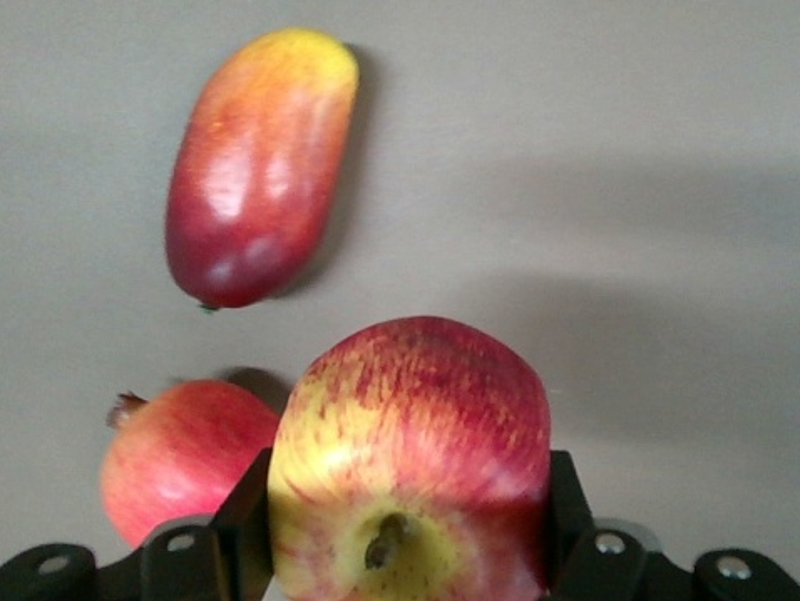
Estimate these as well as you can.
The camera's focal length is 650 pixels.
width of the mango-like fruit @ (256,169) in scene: 62 mm
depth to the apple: 122 mm
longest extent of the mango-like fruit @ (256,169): 116 mm
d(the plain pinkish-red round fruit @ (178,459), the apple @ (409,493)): 168 mm
